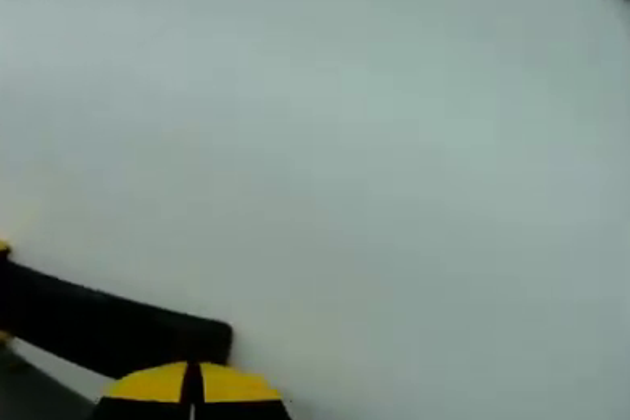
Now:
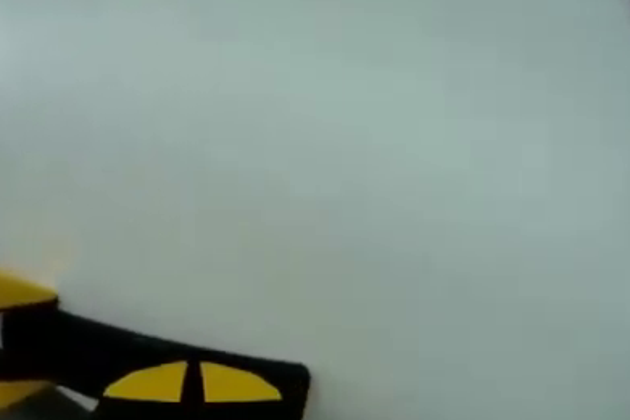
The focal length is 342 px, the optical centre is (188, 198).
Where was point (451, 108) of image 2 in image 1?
[396, 72]
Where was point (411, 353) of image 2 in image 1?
[356, 313]
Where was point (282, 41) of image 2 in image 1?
[229, 13]
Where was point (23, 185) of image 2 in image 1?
out of view
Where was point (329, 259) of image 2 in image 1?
[266, 214]
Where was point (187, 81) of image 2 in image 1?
[140, 52]
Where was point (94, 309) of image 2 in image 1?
[50, 265]
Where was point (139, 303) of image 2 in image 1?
[89, 257]
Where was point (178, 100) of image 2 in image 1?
[130, 69]
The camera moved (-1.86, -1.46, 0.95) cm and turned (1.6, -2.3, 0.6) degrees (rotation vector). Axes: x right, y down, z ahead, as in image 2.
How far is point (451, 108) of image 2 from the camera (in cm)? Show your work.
Match in image 1: (396, 72)
Lens distortion: too large to triangulate
Depth by eye ≈ 11.5 cm
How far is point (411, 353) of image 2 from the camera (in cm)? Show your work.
Match in image 1: (356, 313)
Lens distortion: too large to triangulate
Depth by eye ≈ 11.0 cm
